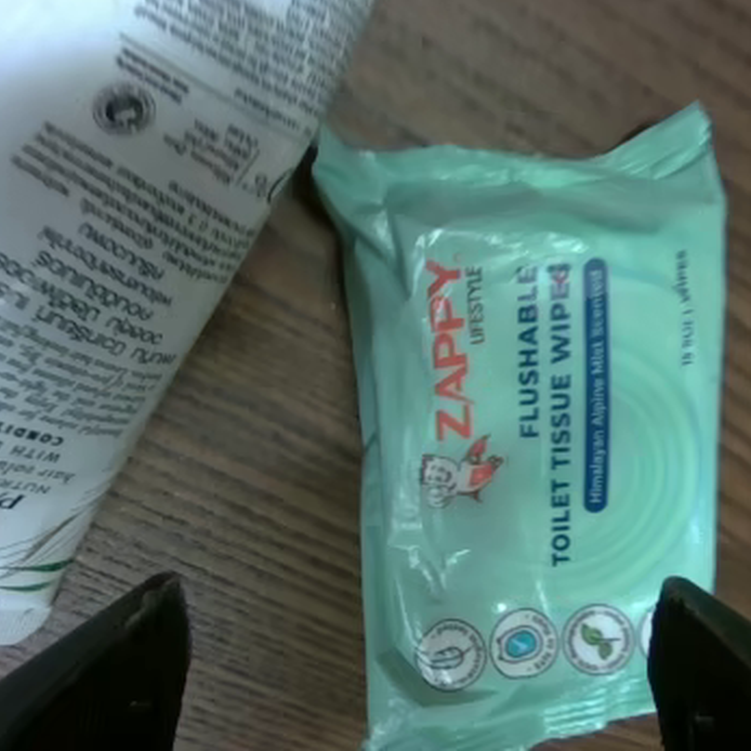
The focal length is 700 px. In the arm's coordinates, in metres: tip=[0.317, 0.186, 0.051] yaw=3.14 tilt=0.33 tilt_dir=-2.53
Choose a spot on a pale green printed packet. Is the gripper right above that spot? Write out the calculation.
Pale green printed packet: pixel (535, 265)
Going straight down, the gripper lands at: (340, 456)
Gap right in the picture ≈ 0.031 m
Gap up in the picture ≈ 0.043 m
Picture right, in the arm's axes = (cos(yaw), sin(yaw)) = (cos(3.14), sin(3.14)) = (-1.000, 0.002)
Picture up, in the arm's axes = (-sin(yaw), cos(yaw)) = (-0.002, -1.000)
Move = gap right * picture right + gap up * picture up = 0.031 * (-1.000, 0.002) + 0.043 * (-0.002, -1.000) = (-0.031, -0.043) m
Goal = tip + move = (0.317, 0.186) + (-0.031, -0.043) = (0.286, 0.143) m
Distance to move = sqrt((-0.031)^2 + (-0.043)^2) = 0.053 m
Lined up (within 0.02 m)? 0.053 >= 0.02, so no
